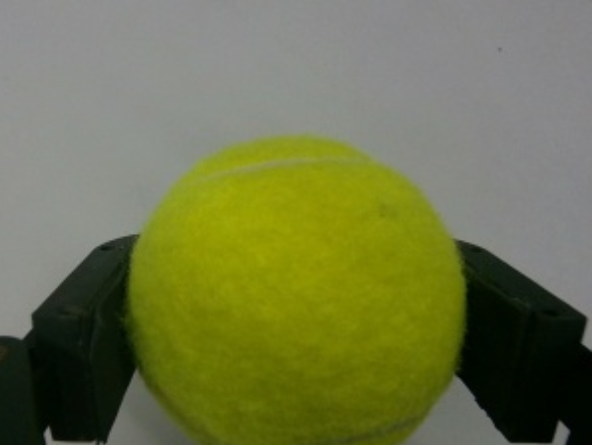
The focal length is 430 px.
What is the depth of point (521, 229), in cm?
16.8
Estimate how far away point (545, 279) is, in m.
0.159
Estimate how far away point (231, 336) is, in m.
0.066
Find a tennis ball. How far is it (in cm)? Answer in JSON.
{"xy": [295, 318], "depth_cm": 6.4}
